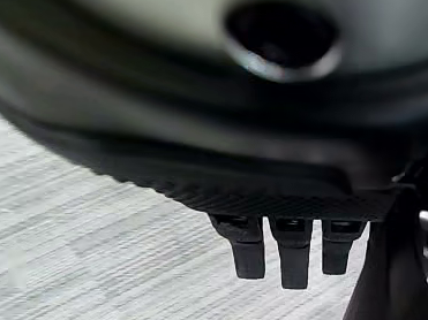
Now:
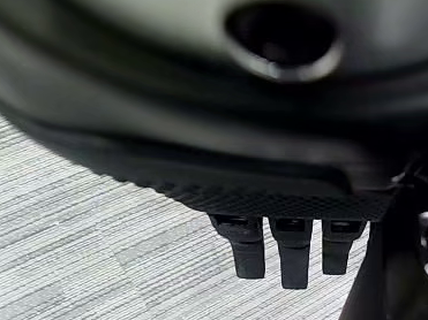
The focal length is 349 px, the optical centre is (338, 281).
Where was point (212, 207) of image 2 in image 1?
on the gripper
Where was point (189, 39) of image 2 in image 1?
on the gripper
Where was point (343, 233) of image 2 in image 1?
on the gripper
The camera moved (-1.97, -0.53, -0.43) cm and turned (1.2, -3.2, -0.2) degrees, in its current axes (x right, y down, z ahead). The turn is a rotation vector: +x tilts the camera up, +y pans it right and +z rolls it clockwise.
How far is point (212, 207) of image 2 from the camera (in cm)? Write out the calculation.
Match in image 1: it moves with the camera, so can't triangulate
Depth ~ 8.4 cm
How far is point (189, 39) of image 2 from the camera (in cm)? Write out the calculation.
Match in image 1: it moves with the camera, so can't triangulate
Depth ~ 4.6 cm
